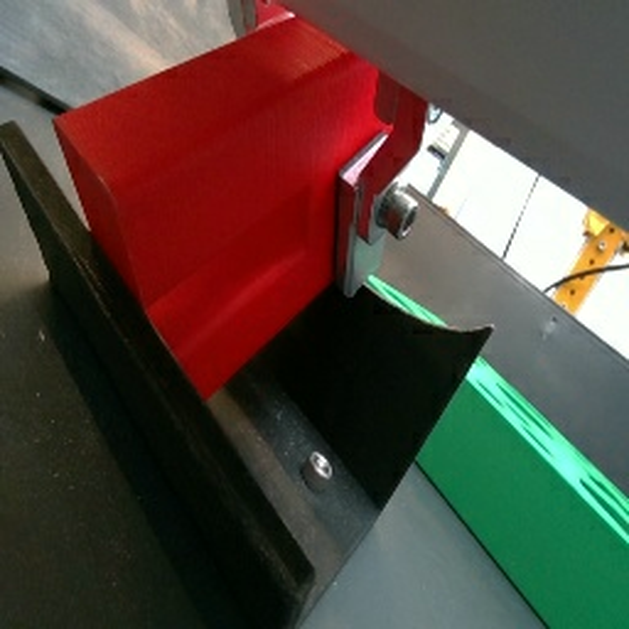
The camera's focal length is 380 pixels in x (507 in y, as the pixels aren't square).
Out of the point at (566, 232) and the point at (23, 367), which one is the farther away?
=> The point at (566, 232).
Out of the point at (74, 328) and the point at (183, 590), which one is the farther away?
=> The point at (74, 328).
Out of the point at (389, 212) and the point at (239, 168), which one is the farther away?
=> The point at (389, 212).
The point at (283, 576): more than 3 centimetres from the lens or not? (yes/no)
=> Yes.
